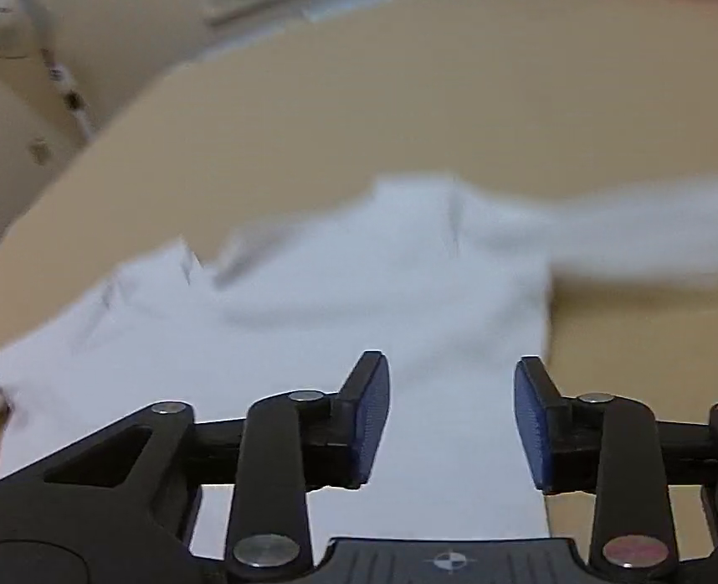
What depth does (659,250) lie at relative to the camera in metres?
0.414

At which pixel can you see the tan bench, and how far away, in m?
(710, 80), 0.645 m

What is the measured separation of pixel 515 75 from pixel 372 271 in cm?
46.9

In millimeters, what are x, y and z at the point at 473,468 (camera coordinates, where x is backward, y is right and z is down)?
(-356, 64, 104)

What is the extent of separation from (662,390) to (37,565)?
1.207 feet

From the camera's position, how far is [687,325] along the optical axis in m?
0.383

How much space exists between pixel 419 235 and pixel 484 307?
0.118 metres

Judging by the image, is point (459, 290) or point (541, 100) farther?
point (541, 100)

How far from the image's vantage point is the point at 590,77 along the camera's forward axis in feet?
2.466

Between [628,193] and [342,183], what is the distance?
13.38 inches

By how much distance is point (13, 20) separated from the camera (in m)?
1.923

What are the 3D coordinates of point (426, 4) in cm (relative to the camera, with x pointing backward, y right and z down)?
(-135.4, 14.3, -66.5)

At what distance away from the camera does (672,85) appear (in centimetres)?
66.7

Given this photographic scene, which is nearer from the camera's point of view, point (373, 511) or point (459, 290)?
point (373, 511)

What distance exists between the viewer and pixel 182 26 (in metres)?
2.275

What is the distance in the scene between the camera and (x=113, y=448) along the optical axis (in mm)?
91

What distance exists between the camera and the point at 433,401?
1.332 feet

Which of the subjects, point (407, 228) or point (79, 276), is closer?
point (407, 228)
